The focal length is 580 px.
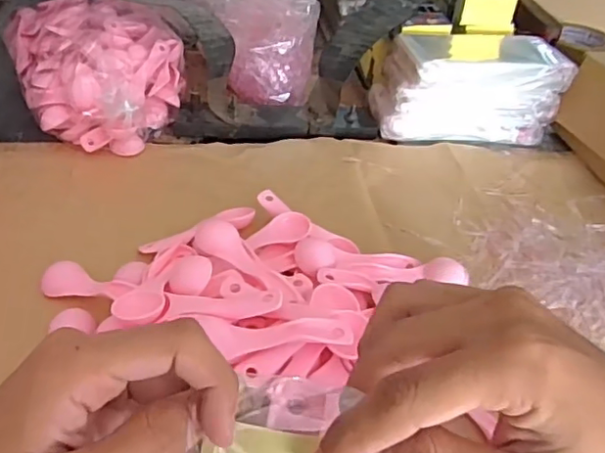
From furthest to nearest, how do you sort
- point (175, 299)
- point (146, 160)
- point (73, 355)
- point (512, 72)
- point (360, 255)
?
1. point (512, 72)
2. point (146, 160)
3. point (360, 255)
4. point (175, 299)
5. point (73, 355)

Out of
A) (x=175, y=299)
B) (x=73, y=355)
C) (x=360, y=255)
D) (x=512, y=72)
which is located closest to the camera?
(x=73, y=355)

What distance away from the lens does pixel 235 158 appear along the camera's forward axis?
2.055ft

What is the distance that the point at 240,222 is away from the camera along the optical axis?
21.04 inches

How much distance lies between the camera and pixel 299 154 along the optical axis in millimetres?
641

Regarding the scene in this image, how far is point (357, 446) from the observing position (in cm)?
20.0

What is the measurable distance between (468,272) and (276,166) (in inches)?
8.85

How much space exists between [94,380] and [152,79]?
480mm

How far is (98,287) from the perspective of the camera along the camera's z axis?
1.469ft

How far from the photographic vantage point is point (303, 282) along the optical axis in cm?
46.0

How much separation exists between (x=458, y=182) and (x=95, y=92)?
0.390 meters

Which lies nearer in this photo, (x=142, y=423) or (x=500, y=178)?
(x=142, y=423)

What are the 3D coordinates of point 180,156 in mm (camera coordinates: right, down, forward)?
(-136, -79, 620)

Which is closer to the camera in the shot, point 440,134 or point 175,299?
point 175,299

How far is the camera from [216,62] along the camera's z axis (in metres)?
0.635

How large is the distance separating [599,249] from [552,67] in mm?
220

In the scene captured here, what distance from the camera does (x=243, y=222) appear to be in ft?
1.756

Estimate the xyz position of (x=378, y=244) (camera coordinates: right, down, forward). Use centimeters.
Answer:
(6.6, 1.4, 53.9)

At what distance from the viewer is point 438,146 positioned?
2.232ft

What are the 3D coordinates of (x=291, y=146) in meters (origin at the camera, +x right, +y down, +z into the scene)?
(-0.015, -0.093, 0.652)

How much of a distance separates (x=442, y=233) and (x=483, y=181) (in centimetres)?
10.9

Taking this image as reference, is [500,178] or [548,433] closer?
[548,433]

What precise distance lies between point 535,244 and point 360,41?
0.960 ft
